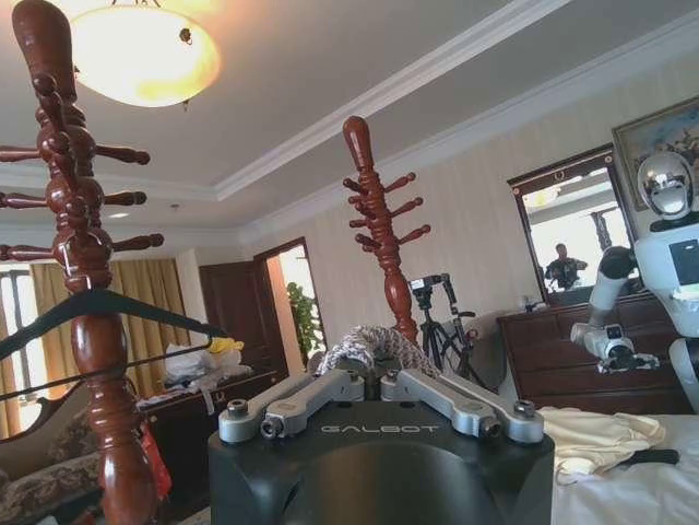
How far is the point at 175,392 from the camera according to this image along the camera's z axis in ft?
10.29

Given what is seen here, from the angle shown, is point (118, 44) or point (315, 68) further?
point (315, 68)

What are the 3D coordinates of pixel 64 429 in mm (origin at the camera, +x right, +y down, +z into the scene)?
(-2377, 1395, 3611)

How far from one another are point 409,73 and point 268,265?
10.452ft

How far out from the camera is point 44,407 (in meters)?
3.72

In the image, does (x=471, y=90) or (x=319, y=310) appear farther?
(x=319, y=310)

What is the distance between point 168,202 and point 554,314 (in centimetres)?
338.5

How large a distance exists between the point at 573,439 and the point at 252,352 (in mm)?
4272

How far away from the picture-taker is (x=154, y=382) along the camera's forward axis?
4296 millimetres

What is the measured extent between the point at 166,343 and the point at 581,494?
4457mm

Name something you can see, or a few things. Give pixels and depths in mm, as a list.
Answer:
- reddish-brown wooden pole (93,329): 689 mm

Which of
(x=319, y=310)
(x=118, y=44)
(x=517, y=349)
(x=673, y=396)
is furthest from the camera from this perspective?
(x=319, y=310)

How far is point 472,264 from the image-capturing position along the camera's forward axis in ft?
12.03

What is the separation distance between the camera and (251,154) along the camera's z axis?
3.63 meters

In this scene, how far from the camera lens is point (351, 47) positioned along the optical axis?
2471mm

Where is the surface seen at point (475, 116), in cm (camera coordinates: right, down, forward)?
(108.1, -122.6, 351.6)

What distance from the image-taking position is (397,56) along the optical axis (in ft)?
8.74

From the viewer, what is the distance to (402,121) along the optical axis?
3320 mm
